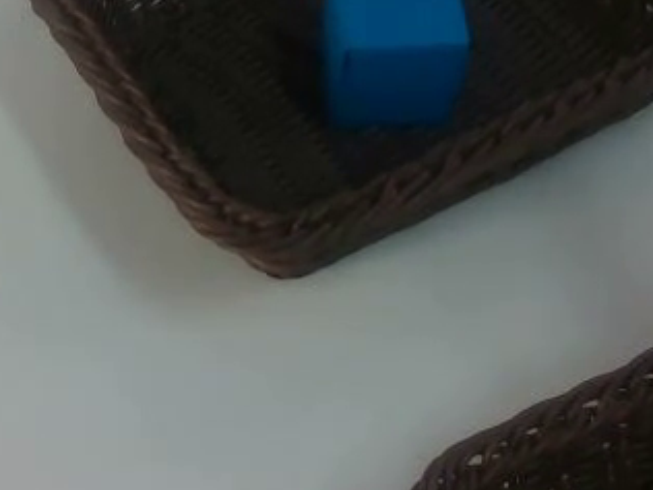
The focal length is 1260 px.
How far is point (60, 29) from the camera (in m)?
0.49
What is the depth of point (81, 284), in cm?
50.6
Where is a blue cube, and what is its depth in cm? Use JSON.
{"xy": [395, 23], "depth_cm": 49.5}
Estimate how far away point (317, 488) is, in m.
0.46
